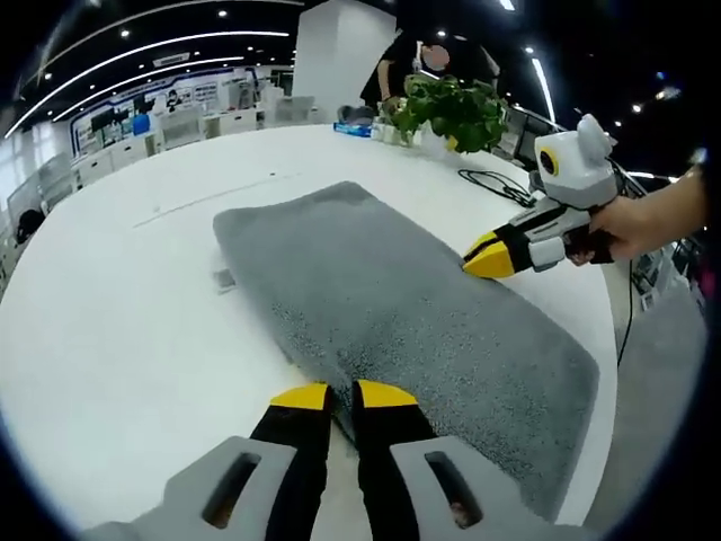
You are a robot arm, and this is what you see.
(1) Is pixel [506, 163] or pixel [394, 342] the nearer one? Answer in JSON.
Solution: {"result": "pixel [394, 342]"}
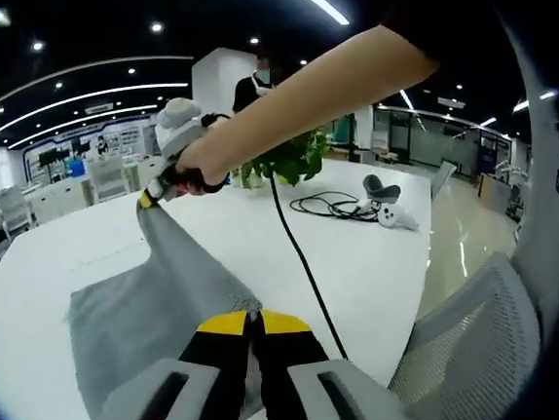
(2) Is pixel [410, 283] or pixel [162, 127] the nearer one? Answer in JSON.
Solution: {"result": "pixel [162, 127]"}
